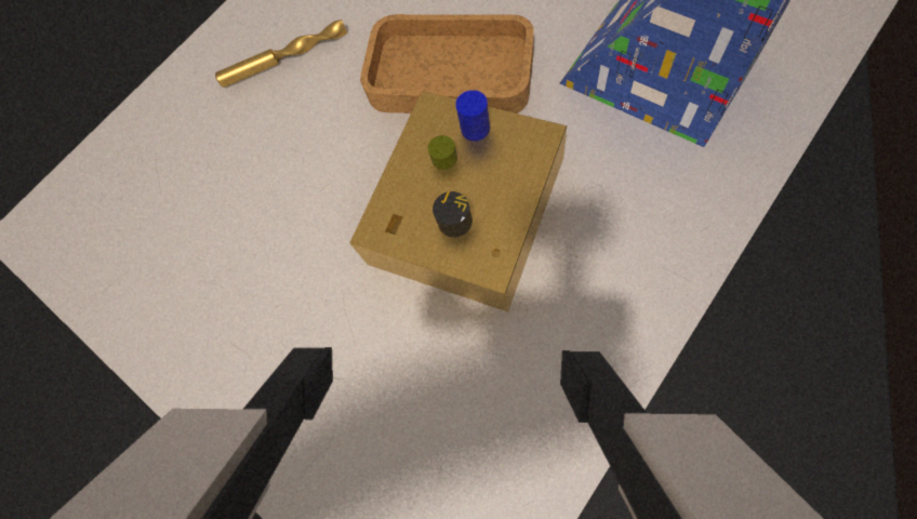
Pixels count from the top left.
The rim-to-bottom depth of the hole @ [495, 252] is 0.003 m.
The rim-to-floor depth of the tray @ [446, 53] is 0.016 m.
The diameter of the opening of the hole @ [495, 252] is 0.005 m.
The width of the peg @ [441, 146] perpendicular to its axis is 0.016 m.
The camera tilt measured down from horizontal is 68 degrees.
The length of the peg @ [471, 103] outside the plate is 0.025 m.
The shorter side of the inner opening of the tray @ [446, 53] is 0.062 m.
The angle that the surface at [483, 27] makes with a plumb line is 0 degrees.
